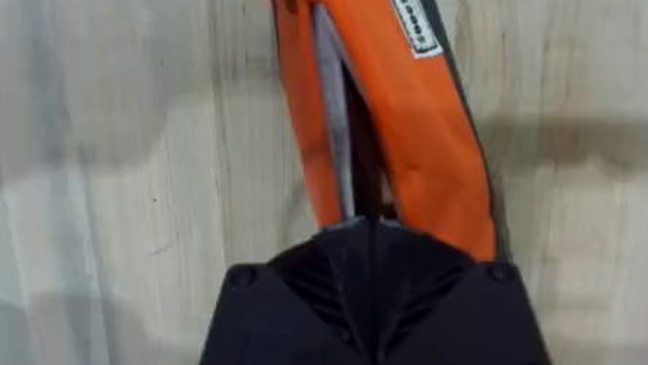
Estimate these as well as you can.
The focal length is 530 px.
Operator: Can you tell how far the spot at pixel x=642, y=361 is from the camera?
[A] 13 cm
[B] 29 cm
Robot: B
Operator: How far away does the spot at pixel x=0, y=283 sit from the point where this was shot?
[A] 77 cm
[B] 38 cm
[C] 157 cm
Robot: B
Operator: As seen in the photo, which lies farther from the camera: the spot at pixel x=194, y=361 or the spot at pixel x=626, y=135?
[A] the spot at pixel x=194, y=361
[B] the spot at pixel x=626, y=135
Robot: A
